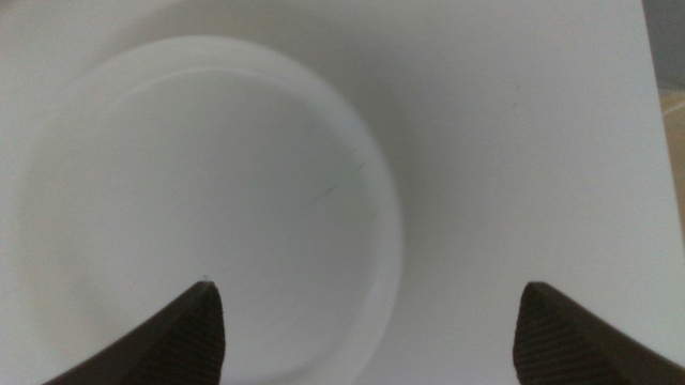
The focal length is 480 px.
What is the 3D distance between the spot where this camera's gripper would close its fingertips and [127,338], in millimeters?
55

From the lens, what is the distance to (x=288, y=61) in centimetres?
23.0

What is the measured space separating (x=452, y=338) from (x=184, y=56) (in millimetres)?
188

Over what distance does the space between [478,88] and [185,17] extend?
5.61 inches

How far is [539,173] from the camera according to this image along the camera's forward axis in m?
0.221

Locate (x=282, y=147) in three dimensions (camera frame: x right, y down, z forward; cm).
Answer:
(-2.6, -2.3, 23.1)

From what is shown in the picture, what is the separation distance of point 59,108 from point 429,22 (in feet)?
0.607

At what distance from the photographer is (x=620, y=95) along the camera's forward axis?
213 mm

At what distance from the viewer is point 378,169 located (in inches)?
9.00

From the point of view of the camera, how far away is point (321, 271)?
0.770 ft

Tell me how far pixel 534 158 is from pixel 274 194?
0.122 m

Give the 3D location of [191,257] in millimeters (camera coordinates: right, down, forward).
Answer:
(-72, 31, 240)

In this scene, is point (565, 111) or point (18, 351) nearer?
point (565, 111)

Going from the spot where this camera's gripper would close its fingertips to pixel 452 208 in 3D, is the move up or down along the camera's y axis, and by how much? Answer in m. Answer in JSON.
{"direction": "up", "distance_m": 0.026}

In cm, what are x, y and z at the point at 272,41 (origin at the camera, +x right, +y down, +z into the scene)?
(-3.0, -7.3, 23.0)

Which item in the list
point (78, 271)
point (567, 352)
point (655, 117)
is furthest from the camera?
point (78, 271)

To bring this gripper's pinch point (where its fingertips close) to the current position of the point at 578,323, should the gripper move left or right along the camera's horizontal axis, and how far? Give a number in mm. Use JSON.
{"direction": "right", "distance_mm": 40}

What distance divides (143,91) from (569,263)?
0.717ft

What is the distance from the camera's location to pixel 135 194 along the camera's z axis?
24.1 centimetres

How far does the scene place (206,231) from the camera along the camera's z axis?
0.239 meters

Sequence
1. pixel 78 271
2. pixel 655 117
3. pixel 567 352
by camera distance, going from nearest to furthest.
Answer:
pixel 567 352 < pixel 655 117 < pixel 78 271

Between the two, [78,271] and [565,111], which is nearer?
[565,111]

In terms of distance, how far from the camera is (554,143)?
0.219 m

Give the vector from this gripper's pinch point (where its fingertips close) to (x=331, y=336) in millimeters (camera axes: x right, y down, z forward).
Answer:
(-9, 37, 118)

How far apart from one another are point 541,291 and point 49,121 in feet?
0.785

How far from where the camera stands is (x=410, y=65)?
223 millimetres

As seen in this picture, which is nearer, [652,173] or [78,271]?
[652,173]
